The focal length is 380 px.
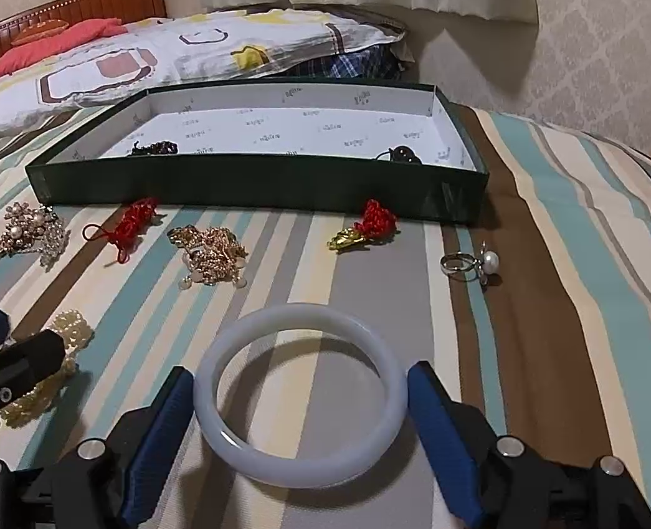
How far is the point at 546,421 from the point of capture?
0.392 feet

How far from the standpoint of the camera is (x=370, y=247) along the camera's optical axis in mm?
201

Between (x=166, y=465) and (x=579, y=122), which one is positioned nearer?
(x=166, y=465)

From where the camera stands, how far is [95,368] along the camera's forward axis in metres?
0.137

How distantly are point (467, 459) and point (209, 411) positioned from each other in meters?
0.075

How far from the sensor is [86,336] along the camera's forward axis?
5.87 inches

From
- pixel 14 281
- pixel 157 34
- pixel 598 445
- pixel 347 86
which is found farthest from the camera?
pixel 157 34

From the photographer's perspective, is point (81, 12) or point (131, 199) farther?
point (81, 12)

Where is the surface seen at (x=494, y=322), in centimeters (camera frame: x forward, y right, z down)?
(15.9, 7.7, 2.5)

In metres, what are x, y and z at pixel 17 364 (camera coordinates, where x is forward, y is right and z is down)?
(0.098, -0.108, 0.035)

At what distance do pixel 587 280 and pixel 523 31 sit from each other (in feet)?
2.574

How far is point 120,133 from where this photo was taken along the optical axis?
0.350 meters

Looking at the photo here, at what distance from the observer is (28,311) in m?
0.159

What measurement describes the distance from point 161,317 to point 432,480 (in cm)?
13.1

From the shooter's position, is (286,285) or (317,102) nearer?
(286,285)

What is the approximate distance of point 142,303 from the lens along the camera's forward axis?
0.168m

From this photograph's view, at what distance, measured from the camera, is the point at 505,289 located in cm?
17.6

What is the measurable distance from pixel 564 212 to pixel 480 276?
11.8 centimetres

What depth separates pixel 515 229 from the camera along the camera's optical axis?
0.215 m

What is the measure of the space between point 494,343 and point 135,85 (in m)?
0.751

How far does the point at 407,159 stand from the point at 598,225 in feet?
0.499

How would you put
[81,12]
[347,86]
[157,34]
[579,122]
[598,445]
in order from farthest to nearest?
1. [81,12]
2. [157,34]
3. [579,122]
4. [347,86]
5. [598,445]

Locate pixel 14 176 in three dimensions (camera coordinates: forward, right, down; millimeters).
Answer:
(302, -332, -100)
